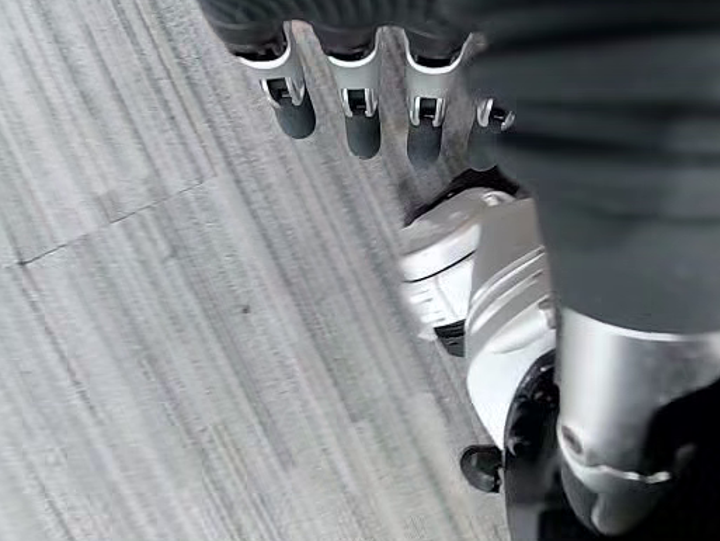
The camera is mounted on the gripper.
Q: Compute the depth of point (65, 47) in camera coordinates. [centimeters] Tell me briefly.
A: Point (65, 47) sits about 63.2 cm away.
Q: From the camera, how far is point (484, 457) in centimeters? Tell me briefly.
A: Point (484, 457) sits about 62.8 cm away.
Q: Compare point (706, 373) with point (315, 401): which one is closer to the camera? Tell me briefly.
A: Point (706, 373), it seems.
